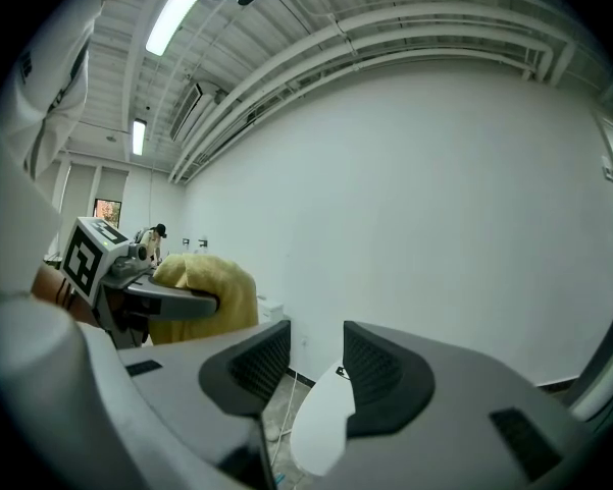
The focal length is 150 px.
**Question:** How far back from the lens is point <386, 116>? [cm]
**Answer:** 79.3 cm

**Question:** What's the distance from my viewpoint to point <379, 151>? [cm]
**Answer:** 82.8 cm

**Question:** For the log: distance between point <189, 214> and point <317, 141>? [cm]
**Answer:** 338.8 cm

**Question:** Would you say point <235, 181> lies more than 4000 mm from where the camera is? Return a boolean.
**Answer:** false

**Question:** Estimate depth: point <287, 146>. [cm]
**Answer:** 130.1 cm

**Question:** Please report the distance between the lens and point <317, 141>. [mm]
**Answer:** 1102 mm

